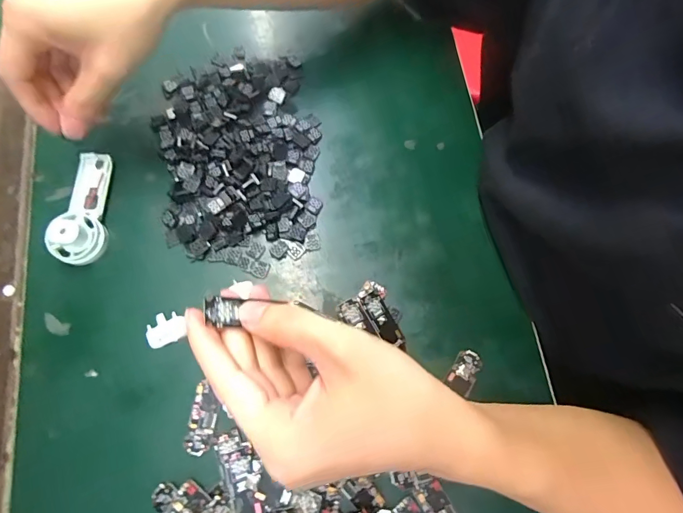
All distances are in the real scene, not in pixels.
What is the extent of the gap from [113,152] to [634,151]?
0.37 metres

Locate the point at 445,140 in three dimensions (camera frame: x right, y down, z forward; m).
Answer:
(0.095, -0.106, 0.369)

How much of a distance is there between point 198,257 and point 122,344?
85 mm

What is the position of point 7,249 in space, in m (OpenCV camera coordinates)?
(-0.272, -0.006, 0.330)

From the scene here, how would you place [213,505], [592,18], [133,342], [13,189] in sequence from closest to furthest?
1. [592,18]
2. [213,505]
3. [133,342]
4. [13,189]

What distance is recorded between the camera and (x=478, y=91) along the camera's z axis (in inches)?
16.14

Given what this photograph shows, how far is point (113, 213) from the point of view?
33.6 centimetres

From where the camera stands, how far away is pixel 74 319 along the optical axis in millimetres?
313

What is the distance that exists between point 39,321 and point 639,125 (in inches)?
16.09

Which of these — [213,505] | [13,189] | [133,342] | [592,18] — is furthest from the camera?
[13,189]

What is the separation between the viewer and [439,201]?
360 mm

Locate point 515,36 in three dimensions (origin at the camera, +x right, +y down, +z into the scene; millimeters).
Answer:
(130, -164, 303)

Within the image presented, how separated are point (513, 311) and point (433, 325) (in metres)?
0.07

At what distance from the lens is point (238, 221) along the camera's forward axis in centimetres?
33.3

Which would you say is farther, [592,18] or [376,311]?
[376,311]

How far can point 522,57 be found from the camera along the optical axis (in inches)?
11.54

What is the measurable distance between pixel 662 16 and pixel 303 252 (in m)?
0.26

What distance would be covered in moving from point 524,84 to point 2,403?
1.458ft

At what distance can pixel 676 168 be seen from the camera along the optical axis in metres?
0.18

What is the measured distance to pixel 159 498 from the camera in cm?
27.8

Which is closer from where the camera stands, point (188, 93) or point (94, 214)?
point (94, 214)

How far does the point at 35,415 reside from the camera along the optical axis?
296mm

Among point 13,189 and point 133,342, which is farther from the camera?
point 13,189
